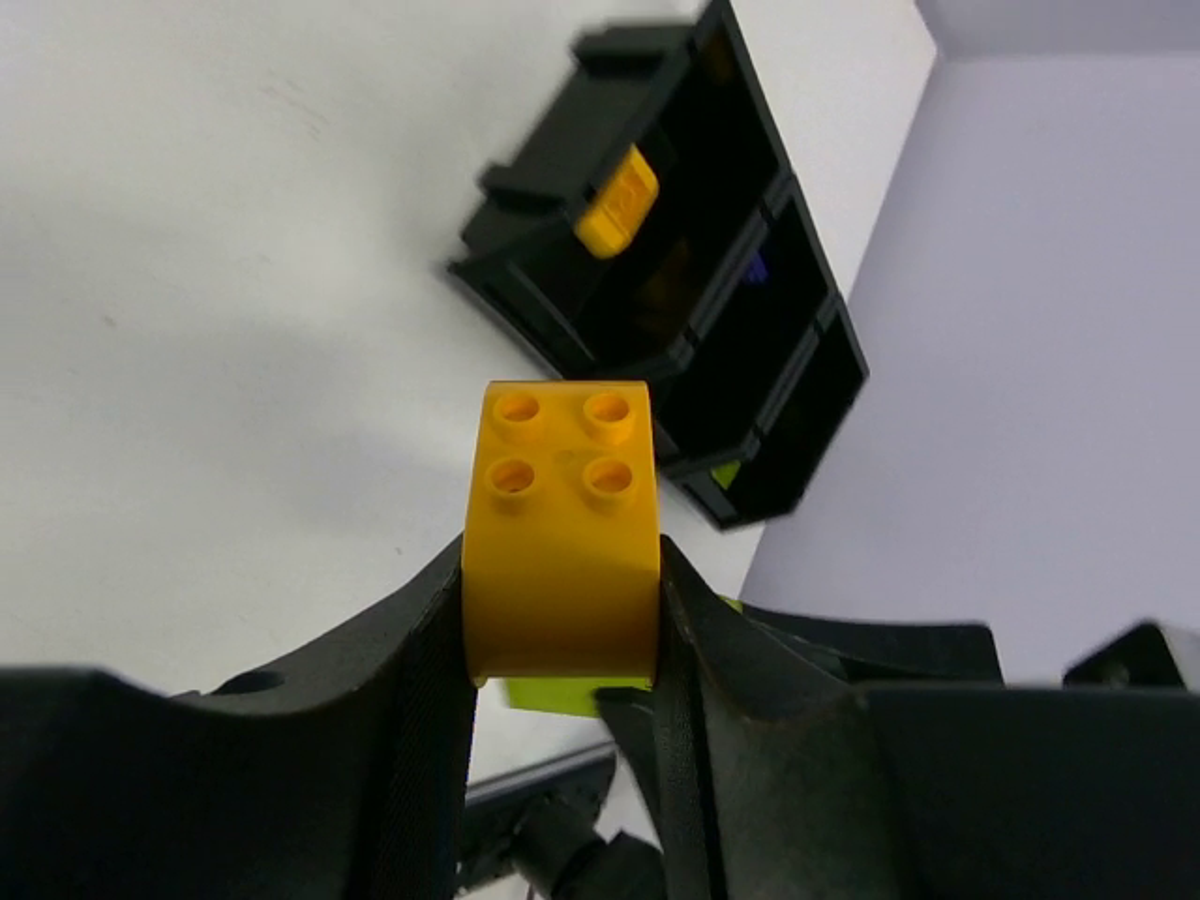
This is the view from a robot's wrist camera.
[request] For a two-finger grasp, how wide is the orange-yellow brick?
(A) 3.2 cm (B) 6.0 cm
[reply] (A) 3.2 cm
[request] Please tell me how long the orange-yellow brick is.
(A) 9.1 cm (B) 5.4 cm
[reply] (B) 5.4 cm
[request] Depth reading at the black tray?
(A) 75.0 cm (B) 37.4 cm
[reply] (B) 37.4 cm
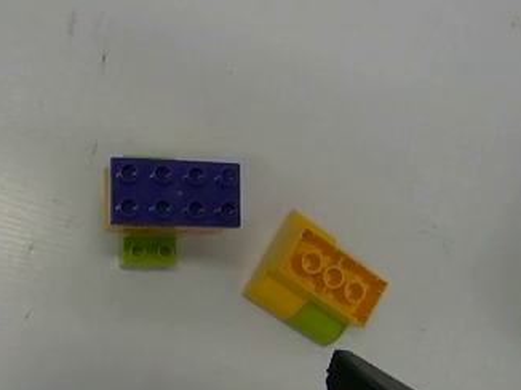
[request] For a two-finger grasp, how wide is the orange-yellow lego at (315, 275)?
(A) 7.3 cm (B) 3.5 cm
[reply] (A) 7.3 cm
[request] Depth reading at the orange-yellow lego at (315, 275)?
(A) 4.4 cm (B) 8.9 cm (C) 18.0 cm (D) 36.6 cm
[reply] (D) 36.6 cm
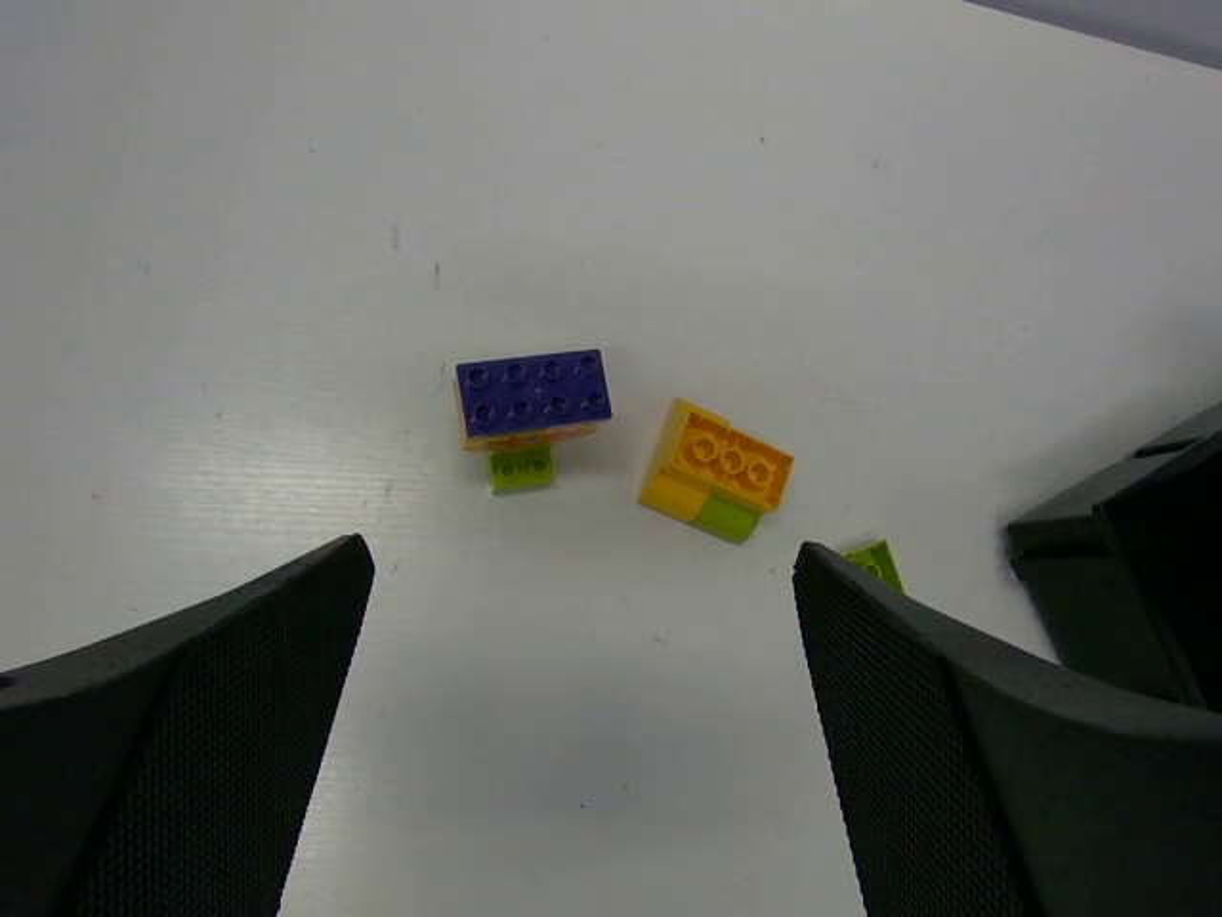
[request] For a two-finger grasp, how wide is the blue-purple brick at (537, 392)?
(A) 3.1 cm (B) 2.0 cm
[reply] (A) 3.1 cm
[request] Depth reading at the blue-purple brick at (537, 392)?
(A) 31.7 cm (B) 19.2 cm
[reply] (A) 31.7 cm
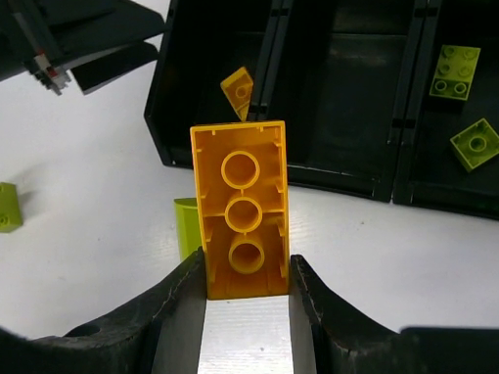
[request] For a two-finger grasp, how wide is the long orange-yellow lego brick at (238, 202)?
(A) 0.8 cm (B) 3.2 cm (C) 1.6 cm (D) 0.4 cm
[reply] (B) 3.2 cm
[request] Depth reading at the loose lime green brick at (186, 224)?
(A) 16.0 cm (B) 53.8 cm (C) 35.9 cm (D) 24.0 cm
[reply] (A) 16.0 cm
